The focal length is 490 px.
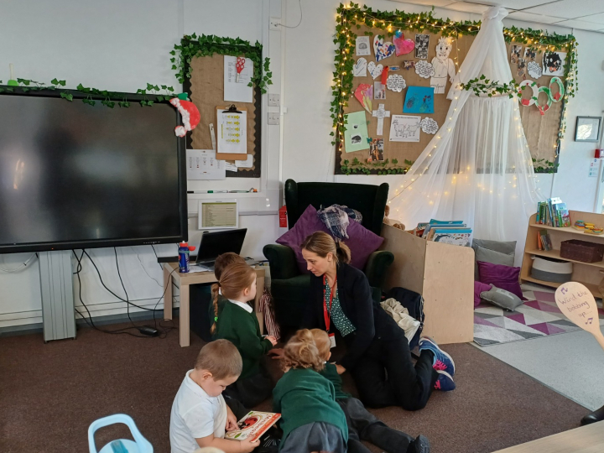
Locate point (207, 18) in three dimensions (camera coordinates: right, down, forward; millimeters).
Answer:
(-707, -1563, 3645)

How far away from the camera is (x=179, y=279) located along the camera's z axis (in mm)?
3218

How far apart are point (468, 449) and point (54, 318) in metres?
2.69

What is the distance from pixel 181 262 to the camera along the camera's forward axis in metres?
3.34

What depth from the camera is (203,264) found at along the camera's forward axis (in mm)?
3479

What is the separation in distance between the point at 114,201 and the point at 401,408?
2241mm

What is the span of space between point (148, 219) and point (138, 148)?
19.6 inches

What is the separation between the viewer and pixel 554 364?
10.2ft

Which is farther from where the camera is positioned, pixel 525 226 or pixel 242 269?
pixel 525 226

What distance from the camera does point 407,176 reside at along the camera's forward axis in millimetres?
4516

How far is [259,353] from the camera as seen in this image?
244 cm

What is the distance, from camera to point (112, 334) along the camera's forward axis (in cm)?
348

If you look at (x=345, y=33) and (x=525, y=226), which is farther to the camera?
(x=525, y=226)

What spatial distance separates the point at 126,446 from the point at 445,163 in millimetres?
3768

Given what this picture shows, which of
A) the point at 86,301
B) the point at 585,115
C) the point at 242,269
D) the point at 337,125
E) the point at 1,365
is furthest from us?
the point at 585,115

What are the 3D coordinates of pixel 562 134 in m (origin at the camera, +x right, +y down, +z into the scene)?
(2.82, -1.00, 5.26)

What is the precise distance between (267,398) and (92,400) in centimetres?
92

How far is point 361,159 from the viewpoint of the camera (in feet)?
14.5

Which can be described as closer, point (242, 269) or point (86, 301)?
point (242, 269)

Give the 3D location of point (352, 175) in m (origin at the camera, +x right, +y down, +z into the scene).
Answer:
(0.46, -0.46, 4.39)

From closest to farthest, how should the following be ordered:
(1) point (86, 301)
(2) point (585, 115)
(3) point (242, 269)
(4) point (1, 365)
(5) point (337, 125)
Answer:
(3) point (242, 269) < (4) point (1, 365) < (1) point (86, 301) < (5) point (337, 125) < (2) point (585, 115)

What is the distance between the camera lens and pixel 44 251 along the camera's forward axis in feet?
10.4

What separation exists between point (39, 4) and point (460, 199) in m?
3.81
